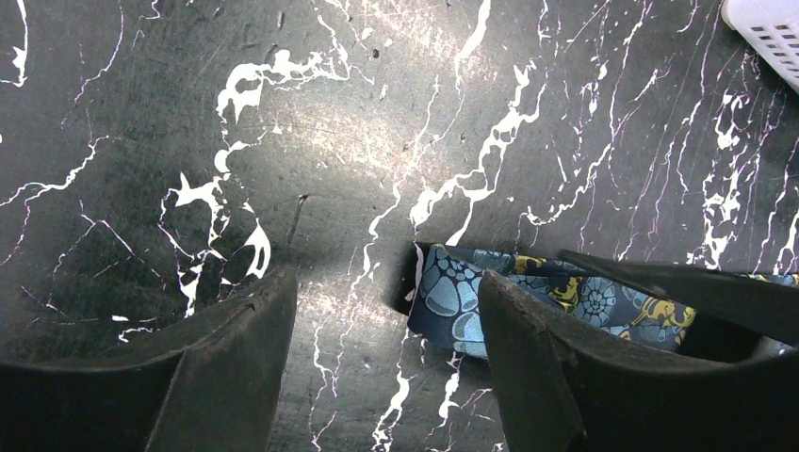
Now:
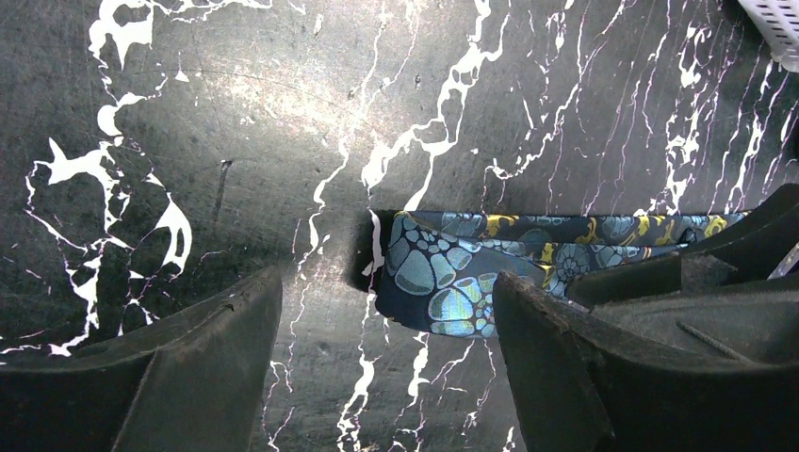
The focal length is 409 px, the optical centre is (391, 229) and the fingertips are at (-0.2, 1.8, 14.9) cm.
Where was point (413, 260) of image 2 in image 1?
[442, 285]
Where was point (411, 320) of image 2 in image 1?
[436, 338]
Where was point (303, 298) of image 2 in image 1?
[353, 314]
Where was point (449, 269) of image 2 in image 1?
[473, 296]
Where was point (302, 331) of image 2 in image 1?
[350, 344]
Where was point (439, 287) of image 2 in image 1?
[463, 310]
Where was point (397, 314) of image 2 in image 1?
[425, 331]
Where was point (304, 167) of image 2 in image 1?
[363, 204]
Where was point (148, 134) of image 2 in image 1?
[248, 172]
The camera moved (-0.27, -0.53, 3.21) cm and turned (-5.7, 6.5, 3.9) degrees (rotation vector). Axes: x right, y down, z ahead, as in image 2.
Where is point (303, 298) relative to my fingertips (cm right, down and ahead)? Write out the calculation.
Match in image 1: (353, 314)
Lens distortion: small
With the camera's turn undone = (353, 314) rotated by (5.7, -6.5, -3.9) degrees = (311, 277)
Parallax in y = 277 - 298 = -21 px
Pixels from centre = 277 - 229 = 48 px
Depth = (focal length × move down - pixels from centre × move ahead) / parallax = (409 × (-0.53) - 48 × 3.21) / (-21) = (-216.77 - 154.08) / (-21) = -370.85 / (-21) = 17.7 cm
Right of the camera = (x - centre x) × depth / focal length = (303 - 391) × 17.7 / 409 = -3.8 cm
Down from the camera = (y - centre y) × depth / focal length = (298 - 229) × 17.7 / 409 = 3.0 cm
Offset = (right, down, depth) - fingertips = (-3.8, 3.0, 17.7) - (-0.2, 1.8, 14.9) = (-3.6, 1.2, 2.8) cm
Between the fingers? no
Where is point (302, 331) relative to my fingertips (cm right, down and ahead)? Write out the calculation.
Match in image 1: (350, 344)
Lens distortion: small
With the camera's turn undone = (350, 344) rotated by (5.7, -6.5, -3.9) degrees = (310, 307)
Parallax in y = 307 - 331 = -24 px
Pixels from centre = 307 - 229 = 78 px
Depth = (focal length × move down - pixels from centre × move ahead) / parallax = (409 × (-0.53) - 78 × 3.21) / (-24) = (-216.77 - 250.38) / (-24) = -467.15 / (-24) = 19.5 cm
Right of the camera = (x - centre x) × depth / focal length = (302 - 391) × 19.5 / 409 = -4.2 cm
Down from the camera = (y - centre y) × depth / focal length = (331 - 229) × 19.5 / 409 = 4.9 cm
Offset = (right, down, depth) - fingertips = (-4.2, 4.9, 19.5) - (-0.2, 1.8, 14.9) = (-4.0, 3.1, 4.6) cm
Between the fingers? no
